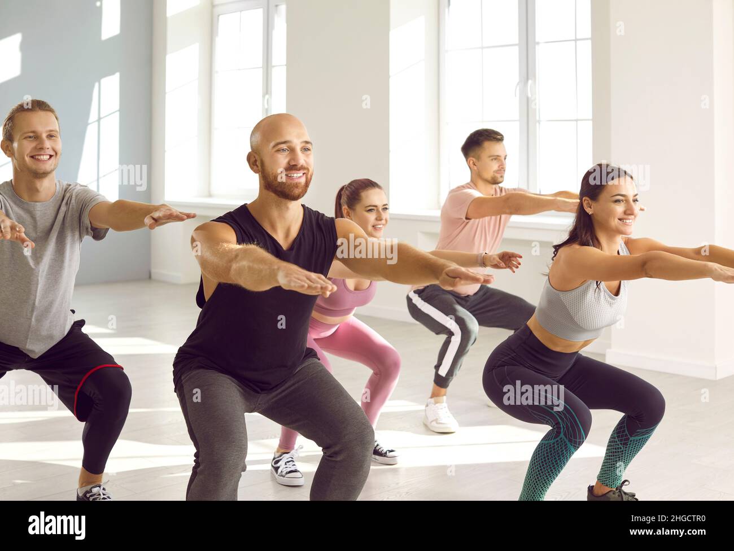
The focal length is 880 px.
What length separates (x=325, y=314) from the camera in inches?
124

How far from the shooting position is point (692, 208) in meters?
4.66

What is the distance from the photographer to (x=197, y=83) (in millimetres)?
8953

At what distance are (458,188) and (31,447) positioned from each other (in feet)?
6.86

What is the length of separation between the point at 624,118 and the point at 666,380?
57.5 inches

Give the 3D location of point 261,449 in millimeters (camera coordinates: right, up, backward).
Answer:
(-423, -700, -3521)

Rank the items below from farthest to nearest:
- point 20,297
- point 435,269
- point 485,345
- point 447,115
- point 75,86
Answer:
point 75,86, point 447,115, point 485,345, point 20,297, point 435,269

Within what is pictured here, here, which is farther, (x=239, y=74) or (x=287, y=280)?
(x=239, y=74)

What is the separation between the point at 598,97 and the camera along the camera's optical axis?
5.45 m

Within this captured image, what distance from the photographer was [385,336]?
601 cm

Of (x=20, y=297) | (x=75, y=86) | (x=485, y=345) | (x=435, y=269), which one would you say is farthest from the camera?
(x=75, y=86)

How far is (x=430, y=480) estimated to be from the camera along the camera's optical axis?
3.15 metres

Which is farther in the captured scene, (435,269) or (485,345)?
(485,345)

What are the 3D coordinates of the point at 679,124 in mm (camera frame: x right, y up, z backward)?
(1666, 805, -4668)

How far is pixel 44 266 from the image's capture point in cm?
274

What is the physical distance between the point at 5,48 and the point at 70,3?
78 cm

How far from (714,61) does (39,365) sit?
3591 mm

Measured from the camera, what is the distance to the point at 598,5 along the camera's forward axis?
5473 mm

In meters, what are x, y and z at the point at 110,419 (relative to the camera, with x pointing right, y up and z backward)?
(-0.79, -0.44, -2.68)

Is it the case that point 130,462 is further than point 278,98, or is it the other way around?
point 278,98

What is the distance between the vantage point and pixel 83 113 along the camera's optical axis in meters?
8.37

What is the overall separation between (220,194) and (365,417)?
709 centimetres

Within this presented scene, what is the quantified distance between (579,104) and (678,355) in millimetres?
1997
